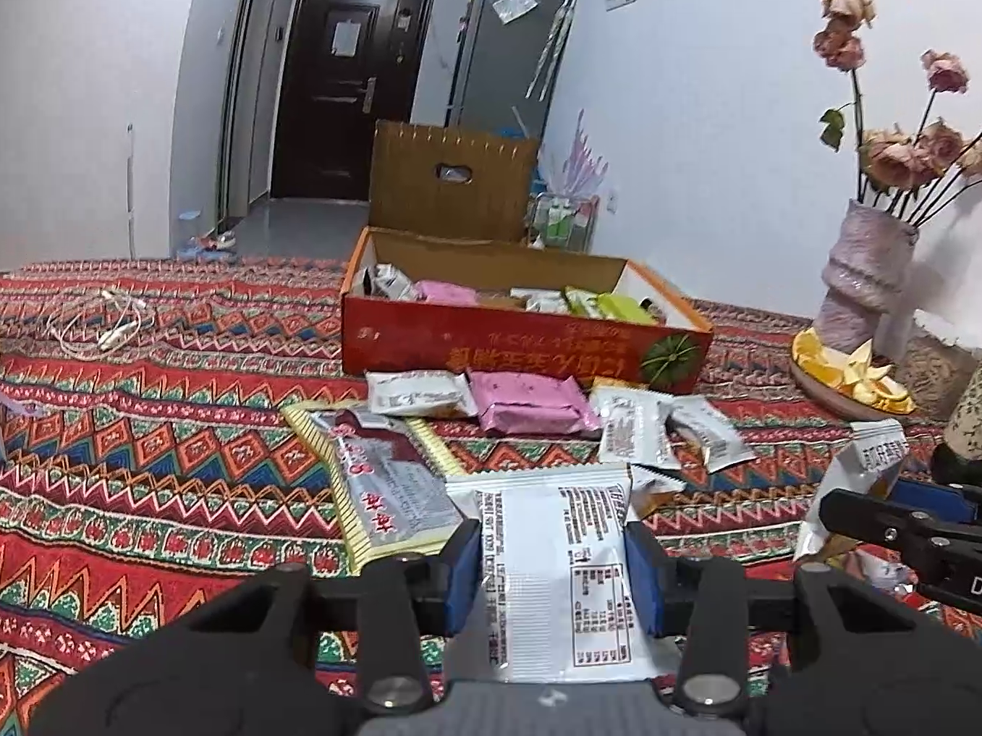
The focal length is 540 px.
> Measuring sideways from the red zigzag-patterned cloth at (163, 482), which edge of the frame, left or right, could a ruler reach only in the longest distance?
Right
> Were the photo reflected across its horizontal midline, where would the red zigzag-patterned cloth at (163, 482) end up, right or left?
Left
